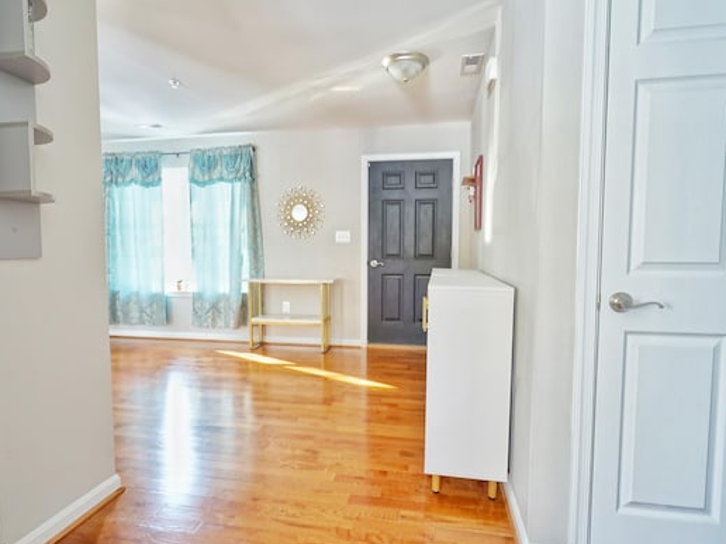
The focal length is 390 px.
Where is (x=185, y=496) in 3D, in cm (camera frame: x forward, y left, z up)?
(172, 80, -102)

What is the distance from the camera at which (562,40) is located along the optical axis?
4.15ft

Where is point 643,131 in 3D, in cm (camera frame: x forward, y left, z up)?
(123, -88, 44)

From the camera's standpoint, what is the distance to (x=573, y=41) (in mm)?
1260

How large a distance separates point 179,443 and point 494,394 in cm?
179

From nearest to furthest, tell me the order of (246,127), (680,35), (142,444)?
(680,35)
(142,444)
(246,127)

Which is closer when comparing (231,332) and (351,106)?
(351,106)

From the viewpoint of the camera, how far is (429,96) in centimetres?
341

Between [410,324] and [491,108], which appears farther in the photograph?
[410,324]

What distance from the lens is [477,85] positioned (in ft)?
10.4

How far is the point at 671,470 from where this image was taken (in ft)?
4.16

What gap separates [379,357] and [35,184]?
3261mm

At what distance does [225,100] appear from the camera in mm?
3534

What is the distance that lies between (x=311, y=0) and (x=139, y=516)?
260 cm

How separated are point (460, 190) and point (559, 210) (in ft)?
10.1

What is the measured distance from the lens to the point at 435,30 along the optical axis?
7.77 ft

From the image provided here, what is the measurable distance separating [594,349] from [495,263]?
1.02 meters

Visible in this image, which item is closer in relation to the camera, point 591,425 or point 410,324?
point 591,425

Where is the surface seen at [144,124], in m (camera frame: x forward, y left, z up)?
(4.18, 2.37, 1.60)

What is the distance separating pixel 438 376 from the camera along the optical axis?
170cm

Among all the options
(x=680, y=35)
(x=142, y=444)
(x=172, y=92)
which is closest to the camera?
(x=680, y=35)

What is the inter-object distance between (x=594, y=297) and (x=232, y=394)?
2608 mm

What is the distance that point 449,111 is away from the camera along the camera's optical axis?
3.85 m
